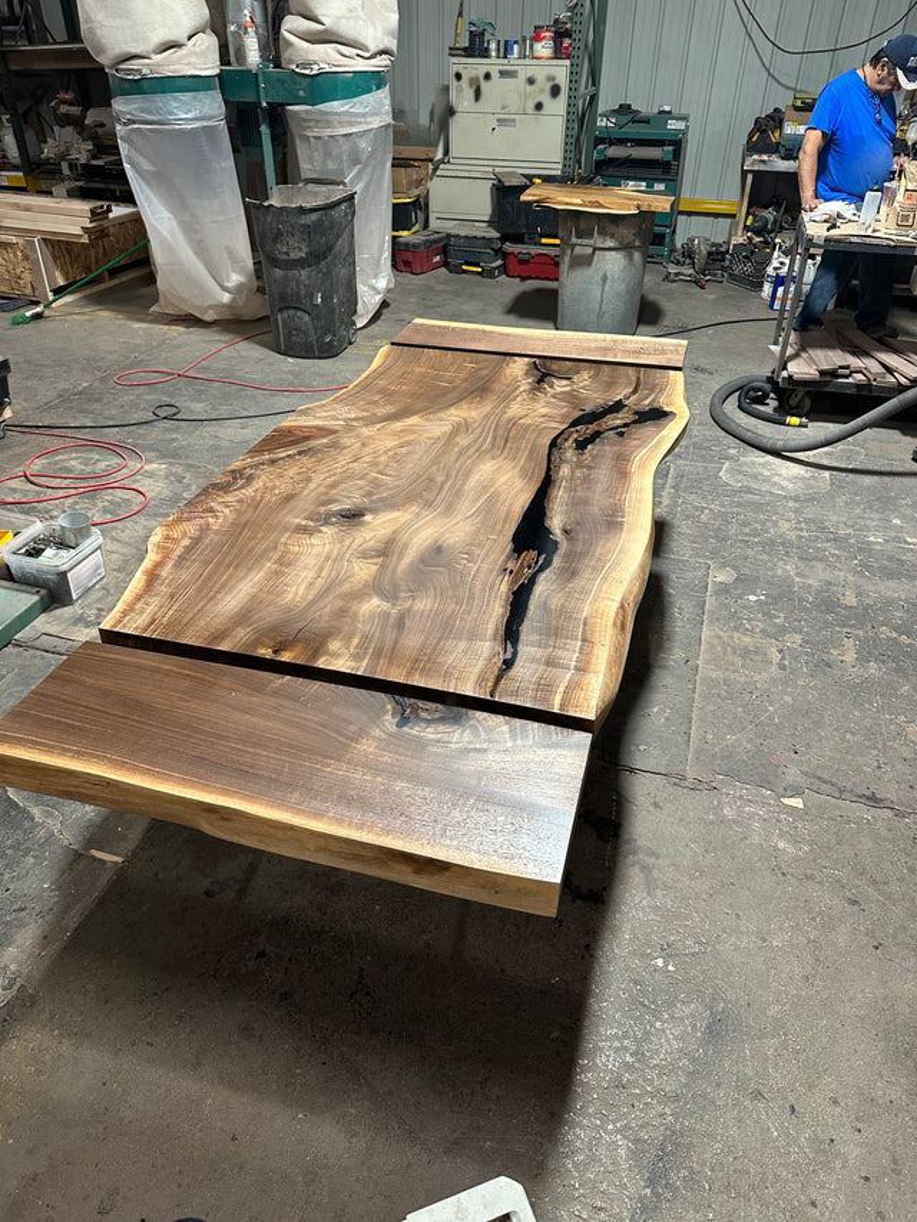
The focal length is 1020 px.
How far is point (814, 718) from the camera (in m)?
2.702
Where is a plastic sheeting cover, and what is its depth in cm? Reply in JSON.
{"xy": [361, 169], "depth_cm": 487.0}
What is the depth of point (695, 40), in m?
6.228
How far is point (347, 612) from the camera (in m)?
2.015
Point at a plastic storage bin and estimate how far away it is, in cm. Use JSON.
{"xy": [308, 265], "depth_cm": 444.3}
